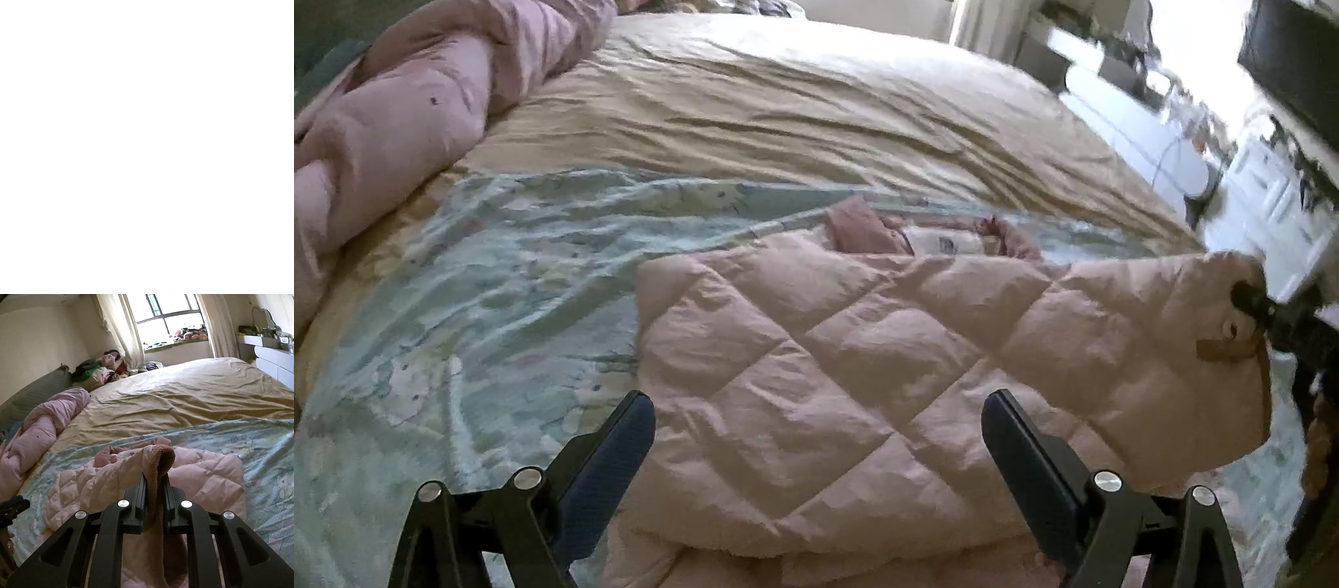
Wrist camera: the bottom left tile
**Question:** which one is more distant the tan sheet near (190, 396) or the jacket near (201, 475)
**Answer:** The tan sheet

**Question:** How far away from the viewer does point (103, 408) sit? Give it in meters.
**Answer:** 0.930m

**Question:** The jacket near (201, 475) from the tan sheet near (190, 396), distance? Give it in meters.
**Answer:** 0.461m

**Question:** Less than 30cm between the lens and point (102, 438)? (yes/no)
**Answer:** No

